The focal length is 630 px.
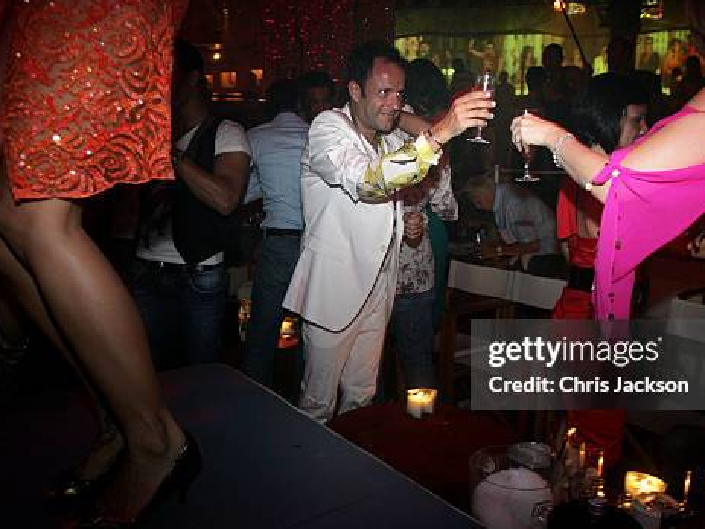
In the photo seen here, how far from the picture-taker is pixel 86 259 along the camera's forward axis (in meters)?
1.18

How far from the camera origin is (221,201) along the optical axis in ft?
8.87

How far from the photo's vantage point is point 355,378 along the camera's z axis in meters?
2.78

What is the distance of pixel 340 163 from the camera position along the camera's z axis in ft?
8.02

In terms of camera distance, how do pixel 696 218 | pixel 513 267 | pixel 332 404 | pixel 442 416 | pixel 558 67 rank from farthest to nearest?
pixel 558 67 → pixel 513 267 → pixel 332 404 → pixel 442 416 → pixel 696 218

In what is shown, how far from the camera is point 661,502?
1559 millimetres

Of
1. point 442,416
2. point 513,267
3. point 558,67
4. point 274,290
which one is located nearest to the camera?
point 442,416

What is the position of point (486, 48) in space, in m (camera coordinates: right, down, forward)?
(3.24, -5.23, 14.97)

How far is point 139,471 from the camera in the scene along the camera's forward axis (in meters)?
1.25

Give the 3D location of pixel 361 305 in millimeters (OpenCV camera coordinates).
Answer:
(39, 168, 2576)

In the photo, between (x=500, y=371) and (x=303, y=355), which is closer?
(x=303, y=355)

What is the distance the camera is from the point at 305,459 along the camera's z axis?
1569 mm

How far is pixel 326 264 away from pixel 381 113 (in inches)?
26.9

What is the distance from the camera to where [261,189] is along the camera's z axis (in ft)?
11.9

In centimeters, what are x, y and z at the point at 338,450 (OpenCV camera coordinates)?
(-3, 47, 161)

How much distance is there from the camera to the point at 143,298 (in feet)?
9.19

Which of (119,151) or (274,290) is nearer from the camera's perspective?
(119,151)

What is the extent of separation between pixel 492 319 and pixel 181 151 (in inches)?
87.6

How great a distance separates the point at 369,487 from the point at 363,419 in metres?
0.87

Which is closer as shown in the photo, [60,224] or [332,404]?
[60,224]

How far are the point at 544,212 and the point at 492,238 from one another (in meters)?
0.46

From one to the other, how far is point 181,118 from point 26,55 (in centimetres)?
163

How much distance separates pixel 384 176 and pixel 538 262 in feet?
7.60
